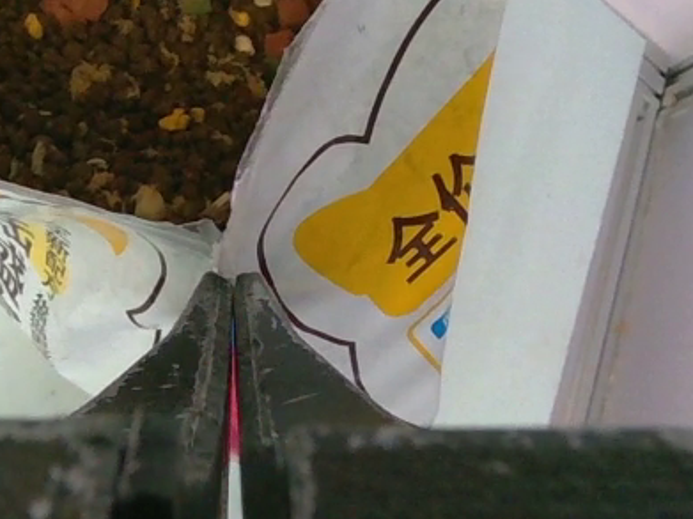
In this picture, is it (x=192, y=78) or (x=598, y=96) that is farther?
(x=598, y=96)

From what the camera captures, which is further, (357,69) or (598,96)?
(598,96)

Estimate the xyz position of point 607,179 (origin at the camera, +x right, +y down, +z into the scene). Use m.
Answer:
(0.198, -0.063, 0.620)

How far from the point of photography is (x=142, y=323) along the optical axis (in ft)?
0.55

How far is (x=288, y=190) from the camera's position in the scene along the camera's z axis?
0.14m

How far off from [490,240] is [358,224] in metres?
0.38

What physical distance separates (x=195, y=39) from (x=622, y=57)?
0.50 meters

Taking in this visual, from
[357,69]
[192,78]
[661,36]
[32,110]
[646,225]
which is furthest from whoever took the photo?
[661,36]

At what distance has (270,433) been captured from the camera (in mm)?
76

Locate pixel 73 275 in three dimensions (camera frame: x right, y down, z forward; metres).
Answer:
(-0.063, 0.004, 0.170)

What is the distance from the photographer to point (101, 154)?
24.5 cm

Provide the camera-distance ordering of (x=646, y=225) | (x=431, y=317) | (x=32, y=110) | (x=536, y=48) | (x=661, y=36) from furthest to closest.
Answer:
(x=661, y=36), (x=646, y=225), (x=536, y=48), (x=32, y=110), (x=431, y=317)

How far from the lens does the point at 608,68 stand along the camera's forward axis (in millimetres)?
669

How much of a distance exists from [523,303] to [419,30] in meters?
0.40

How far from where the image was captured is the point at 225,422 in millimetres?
84

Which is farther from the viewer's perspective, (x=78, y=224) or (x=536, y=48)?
(x=536, y=48)

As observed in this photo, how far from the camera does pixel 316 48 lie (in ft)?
0.46

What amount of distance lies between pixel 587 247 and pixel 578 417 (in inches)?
4.75

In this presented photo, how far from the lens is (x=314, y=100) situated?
0.470ft

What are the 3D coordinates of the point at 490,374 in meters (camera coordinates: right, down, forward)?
(0.087, 0.070, 0.500)

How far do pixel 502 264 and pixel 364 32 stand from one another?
15.80 inches

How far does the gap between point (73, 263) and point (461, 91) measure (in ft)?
0.30

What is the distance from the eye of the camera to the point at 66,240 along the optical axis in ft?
0.53
